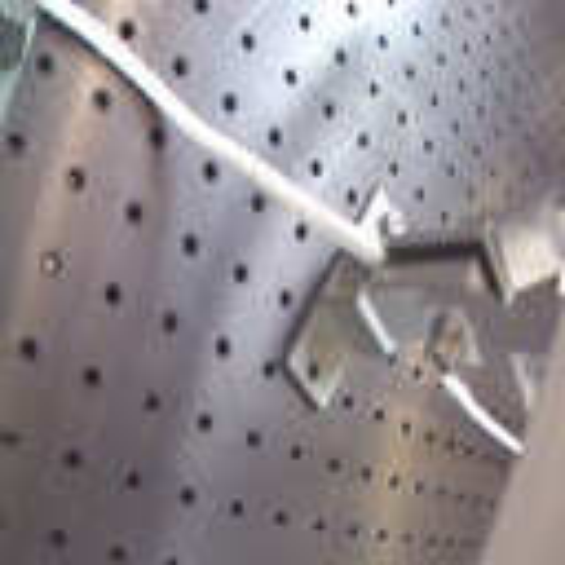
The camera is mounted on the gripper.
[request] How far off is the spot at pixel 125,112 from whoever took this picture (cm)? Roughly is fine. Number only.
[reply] 16
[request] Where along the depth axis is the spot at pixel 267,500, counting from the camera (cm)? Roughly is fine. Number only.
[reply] 20
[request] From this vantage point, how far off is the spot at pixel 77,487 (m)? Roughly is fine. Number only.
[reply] 0.15
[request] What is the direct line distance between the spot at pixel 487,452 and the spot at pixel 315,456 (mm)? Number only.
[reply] 166
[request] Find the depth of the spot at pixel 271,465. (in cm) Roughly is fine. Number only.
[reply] 20
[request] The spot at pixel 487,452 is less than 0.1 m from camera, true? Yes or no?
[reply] no
